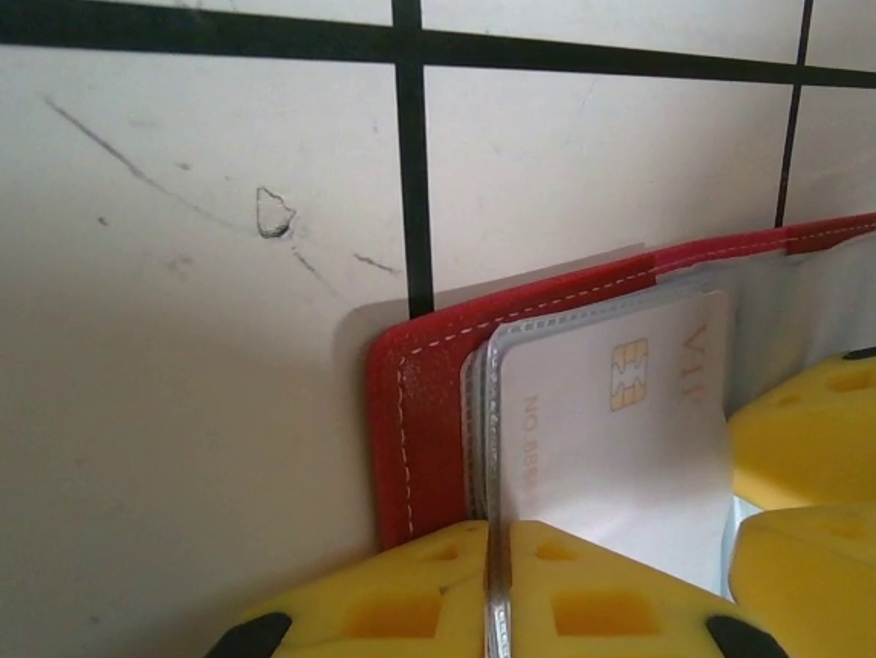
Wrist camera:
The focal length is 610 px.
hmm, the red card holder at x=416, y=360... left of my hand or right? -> Left.
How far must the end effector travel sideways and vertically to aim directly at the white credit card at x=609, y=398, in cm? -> Right 1.9 centimeters / up 1.7 centimeters.
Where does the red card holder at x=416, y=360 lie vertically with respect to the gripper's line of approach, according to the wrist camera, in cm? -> Up 3.3 centimeters.
